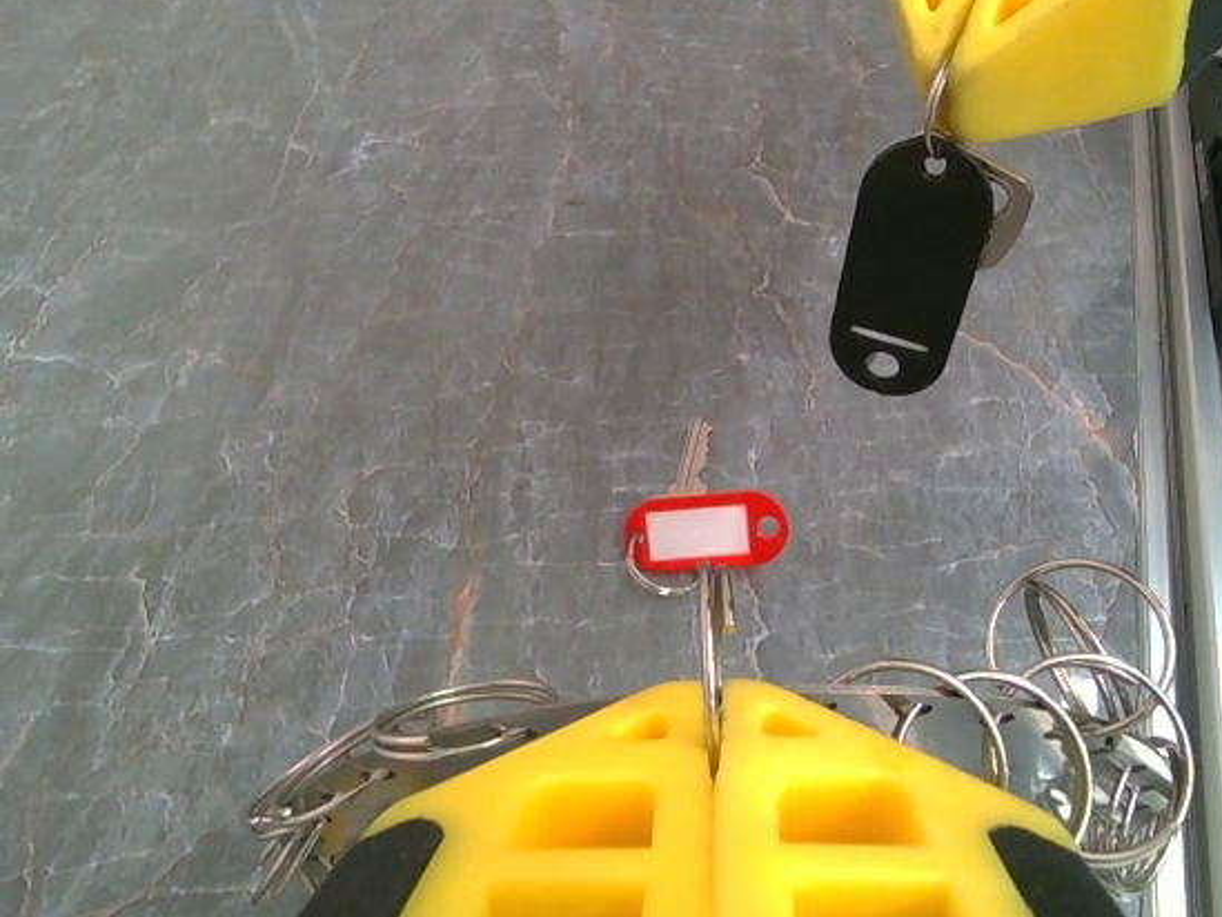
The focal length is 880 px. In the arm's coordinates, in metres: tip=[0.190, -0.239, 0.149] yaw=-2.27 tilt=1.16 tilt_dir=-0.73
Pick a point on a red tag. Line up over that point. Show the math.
Red tag: at (706, 530)
Spot straight below the gripper: below the image
Error right in the image: about 0.005 m
Error up in the image: about 0.103 m
Image right, in the arm's axes = (cos(yaw), sin(yaw)) = (cos(-2.27), sin(-2.27)) = (-0.644, -0.765)
Image up, in the arm's axes = (-sin(yaw), cos(yaw)) = (0.765, -0.644)
Move = error right * image right + error up * image up = 0.005 * (-0.644, -0.765) + 0.103 * (0.765, -0.644) = (0.076, -0.070) m
Target = tip + move = (0.190, -0.239) + (0.076, -0.070) = (0.266, -0.309) m
Distance to move = sqrt(0.076^2 + (-0.070)^2) = 0.103 m
Lined up to begin with (within 0.02 m)? 0.103 >= 0.02, so no
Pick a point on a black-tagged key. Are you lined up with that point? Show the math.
Black-tagged key: at (909, 272)
Spot straight below the gripper: below the image
Error right in the image: about 0.033 m
Error up in the image: about 0.079 m
Image right, in the arm's axes = (cos(yaw), sin(yaw)) = (cos(-2.27), sin(-2.27)) = (-0.644, -0.765)
Image up, in the arm's axes = (-sin(yaw), cos(yaw)) = (0.765, -0.644)
Move = error right * image right + error up * image up = 0.033 * (-0.644, -0.765) + 0.079 * (0.765, -0.644) = (0.039, -0.076) m
Target = tip + move = (0.190, -0.239) + (0.039, -0.076) = (0.229, -0.315) m
Distance to move = sqrt(0.039^2 + (-0.076)^2) = 0.085 m
Lined up (within 0.02 m)? 0.085 >= 0.02, so no
